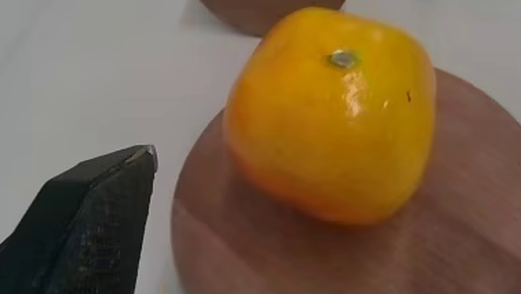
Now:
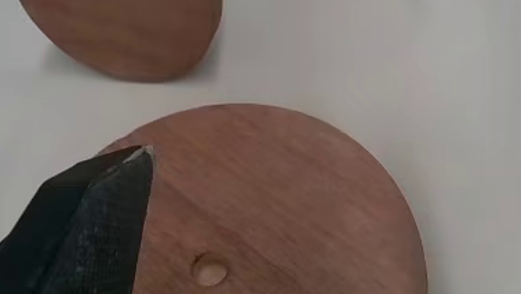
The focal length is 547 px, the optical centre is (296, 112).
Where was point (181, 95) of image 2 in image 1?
hidden
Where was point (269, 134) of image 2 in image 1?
hidden
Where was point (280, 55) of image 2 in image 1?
[403, 20]
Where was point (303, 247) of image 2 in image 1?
[444, 176]
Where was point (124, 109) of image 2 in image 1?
hidden
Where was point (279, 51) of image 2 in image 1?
[401, 16]
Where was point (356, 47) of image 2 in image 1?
[474, 14]
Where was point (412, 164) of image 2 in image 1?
out of view
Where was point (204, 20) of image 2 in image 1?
out of view
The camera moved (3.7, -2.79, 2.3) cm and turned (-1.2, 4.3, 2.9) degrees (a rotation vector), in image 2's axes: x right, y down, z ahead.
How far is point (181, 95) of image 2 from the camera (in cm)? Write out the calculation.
Same point in image 1: hidden, so can't triangulate
Estimated depth ≈ 24.0 cm
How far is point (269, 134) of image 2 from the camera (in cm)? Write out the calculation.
Same point in image 1: hidden, so can't triangulate
Estimated depth ≈ 20.9 cm
